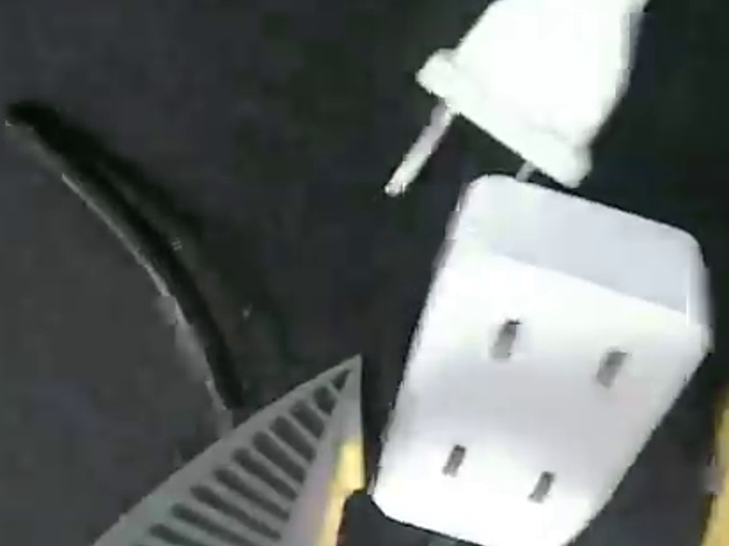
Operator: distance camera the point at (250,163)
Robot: 0.16 m.
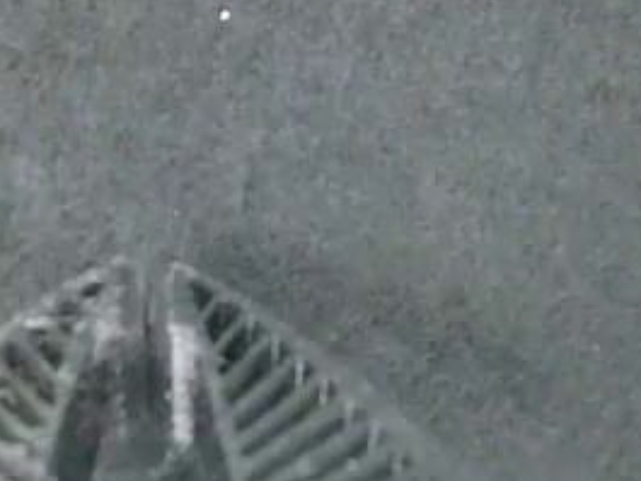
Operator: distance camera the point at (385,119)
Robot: 0.15 m.
